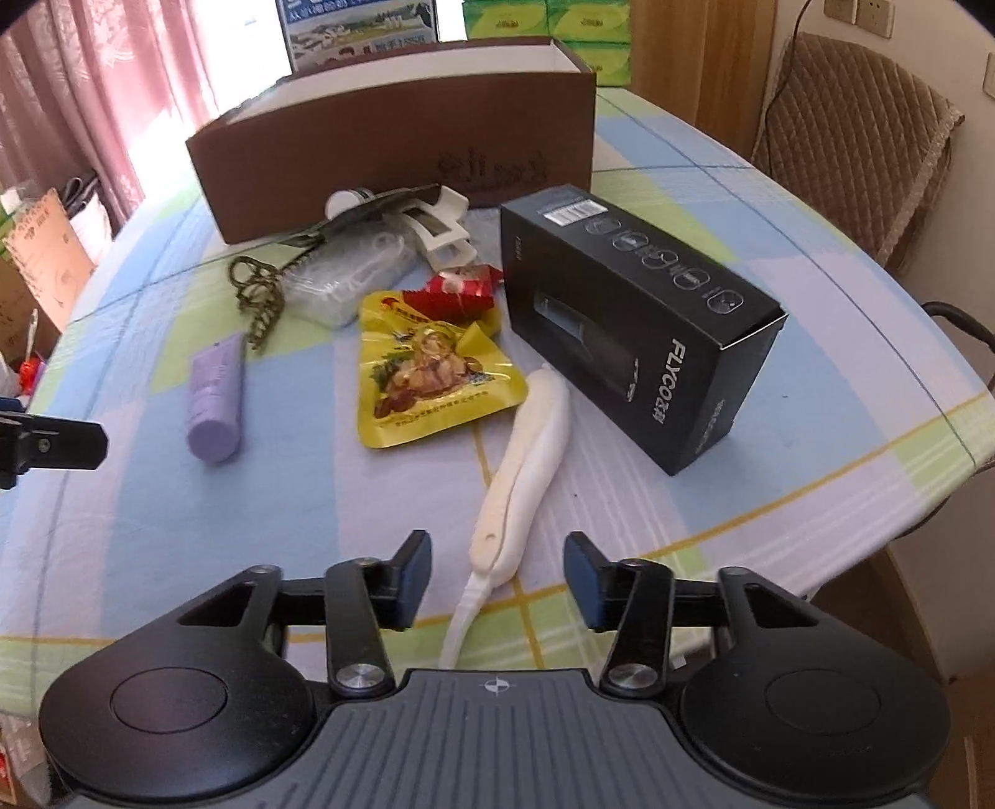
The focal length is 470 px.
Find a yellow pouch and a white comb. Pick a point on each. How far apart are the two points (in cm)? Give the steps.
Yellow pouch: pixel (430, 374), depth ≈ 22.0 cm
White comb: pixel (526, 464), depth ≈ 18.9 cm
Offset in the image plane ≈ 6.0 cm
Depth offset = 22.0 − 18.9 = 3.1 cm
Straight-line distance = √(offset in the image plane² + depth offset²) = √(6.0² + 3.1²) = 6.8 cm
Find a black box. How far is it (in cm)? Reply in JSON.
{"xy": [641, 324], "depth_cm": 16.5}
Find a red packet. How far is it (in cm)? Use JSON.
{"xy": [458, 288], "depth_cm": 24.2}
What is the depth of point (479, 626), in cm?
16.5
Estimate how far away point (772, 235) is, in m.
0.328
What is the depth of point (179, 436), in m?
0.235
